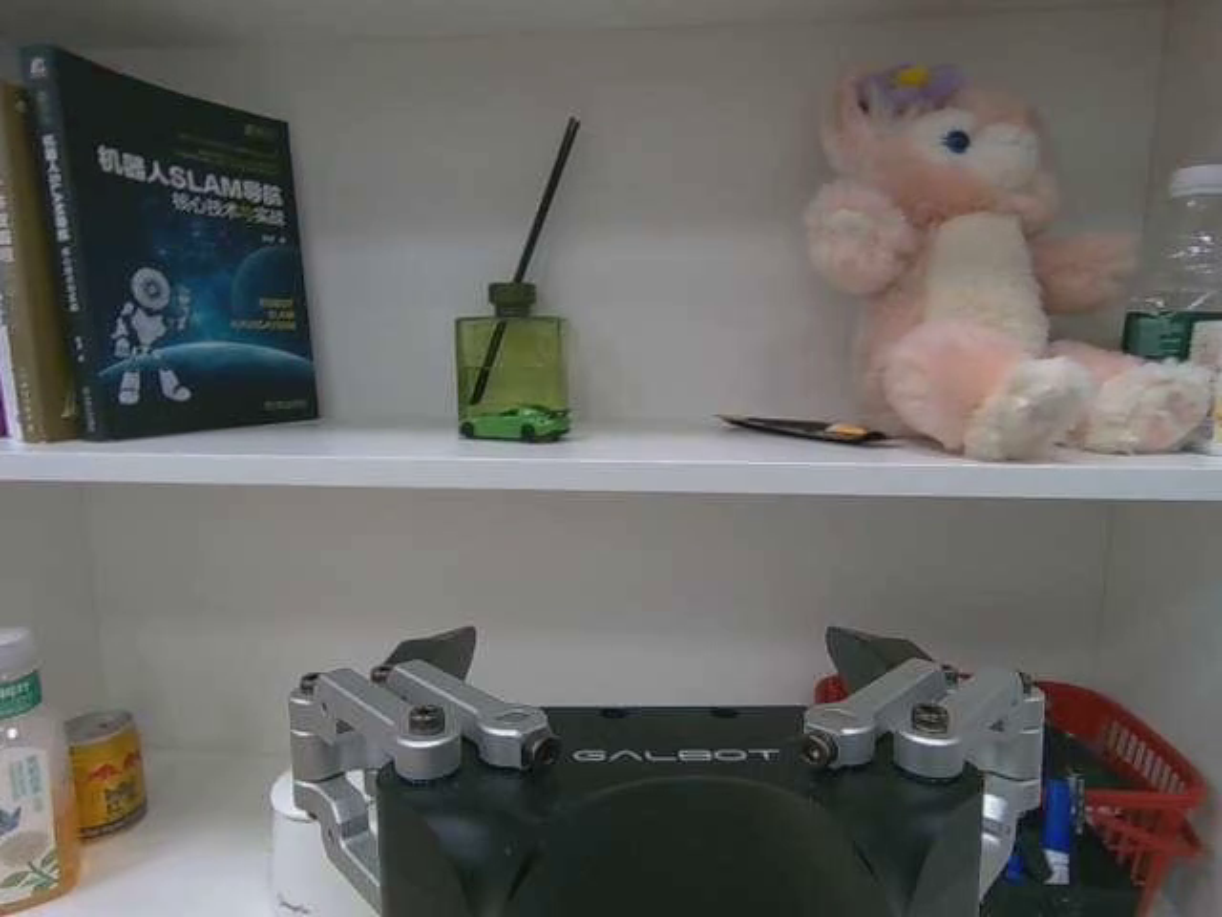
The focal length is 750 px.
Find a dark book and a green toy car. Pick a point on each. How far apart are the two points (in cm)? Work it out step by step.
Dark book: pixel (178, 241), depth ≈ 55.8 cm
Green toy car: pixel (518, 423), depth ≈ 49.8 cm
Offset in the image plane ≈ 29.8 cm
Depth offset = 55.8 - 49.8 = 6.0 cm
Total distance = sqrt(offset in the image plane^2 + depth offset^2) = sqrt(29.8^2 + 6.0^2) = 30.4 cm
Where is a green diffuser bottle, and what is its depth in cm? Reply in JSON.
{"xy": [510, 362], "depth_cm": 62.5}
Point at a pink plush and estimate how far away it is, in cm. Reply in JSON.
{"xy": [965, 258], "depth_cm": 49.3}
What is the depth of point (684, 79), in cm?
61.1
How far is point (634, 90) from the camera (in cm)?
61.7
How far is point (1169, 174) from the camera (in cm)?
55.9
